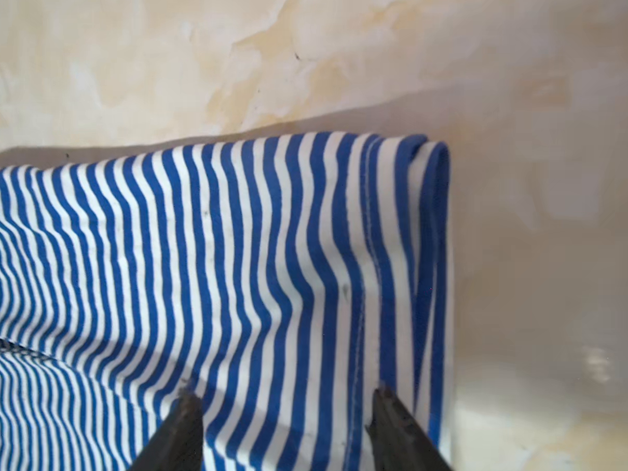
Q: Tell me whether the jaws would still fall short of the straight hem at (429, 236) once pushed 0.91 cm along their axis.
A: yes
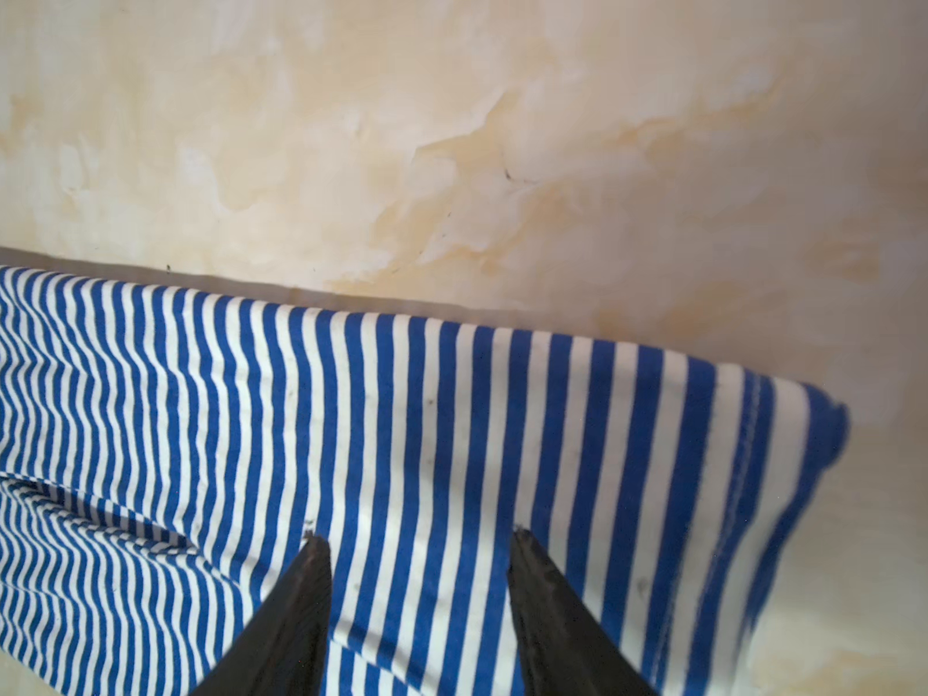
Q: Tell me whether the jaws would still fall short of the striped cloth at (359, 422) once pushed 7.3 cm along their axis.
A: no
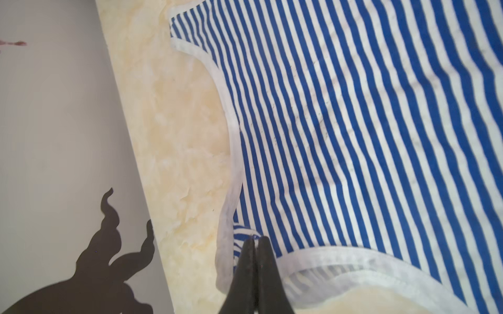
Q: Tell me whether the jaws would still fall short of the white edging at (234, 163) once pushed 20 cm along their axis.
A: no
